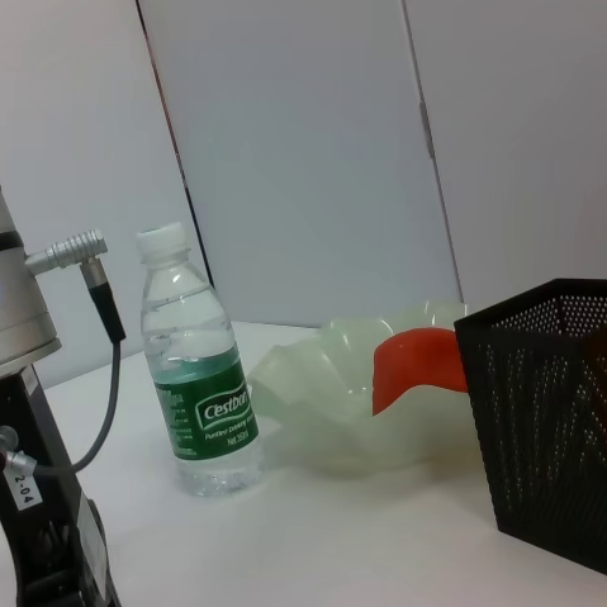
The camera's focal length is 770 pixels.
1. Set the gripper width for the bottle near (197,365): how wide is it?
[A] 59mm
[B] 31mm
A
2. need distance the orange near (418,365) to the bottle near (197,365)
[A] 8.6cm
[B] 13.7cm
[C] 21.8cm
B
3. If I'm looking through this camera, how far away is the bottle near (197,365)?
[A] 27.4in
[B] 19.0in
B
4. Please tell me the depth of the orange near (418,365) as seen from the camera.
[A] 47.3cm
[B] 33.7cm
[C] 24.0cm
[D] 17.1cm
A
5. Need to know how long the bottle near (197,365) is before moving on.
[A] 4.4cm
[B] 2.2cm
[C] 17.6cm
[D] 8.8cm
C
